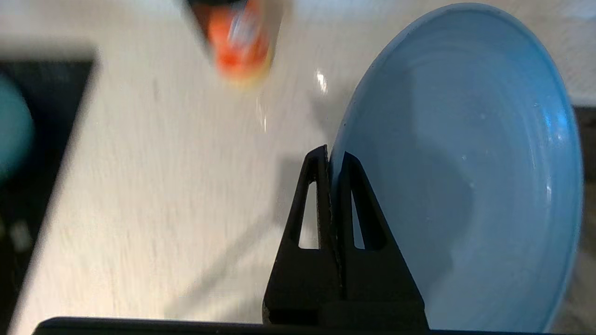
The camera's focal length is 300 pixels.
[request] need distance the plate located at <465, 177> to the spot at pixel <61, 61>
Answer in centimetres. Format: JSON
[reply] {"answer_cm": 42.7}
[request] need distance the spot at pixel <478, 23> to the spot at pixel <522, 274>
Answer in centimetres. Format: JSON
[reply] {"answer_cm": 15.9}
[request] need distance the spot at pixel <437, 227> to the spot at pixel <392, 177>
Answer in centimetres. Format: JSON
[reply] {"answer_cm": 5.0}
